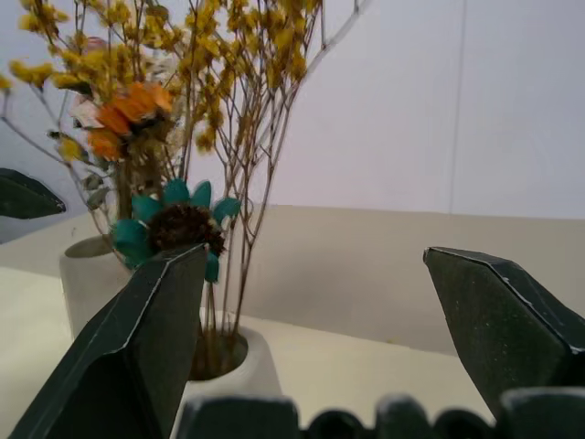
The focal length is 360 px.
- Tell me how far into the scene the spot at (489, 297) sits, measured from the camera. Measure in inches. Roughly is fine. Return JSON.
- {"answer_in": 3}
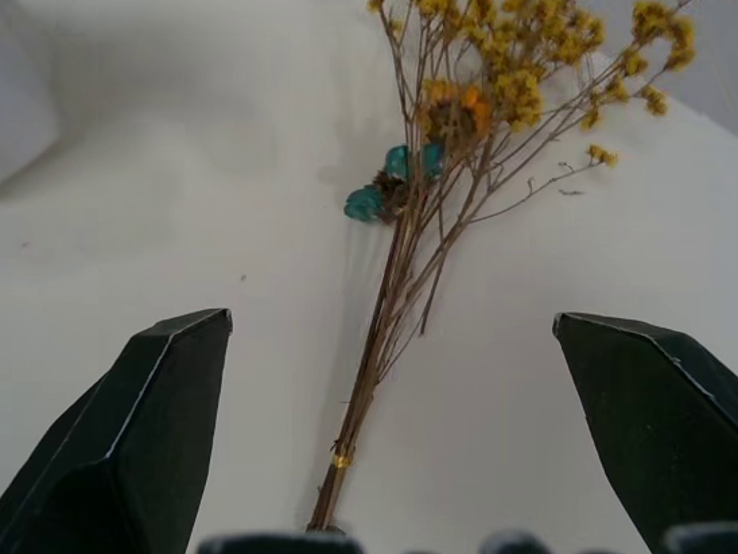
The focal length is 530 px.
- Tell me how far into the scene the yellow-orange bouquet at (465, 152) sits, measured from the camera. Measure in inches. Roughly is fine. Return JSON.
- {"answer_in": 10}
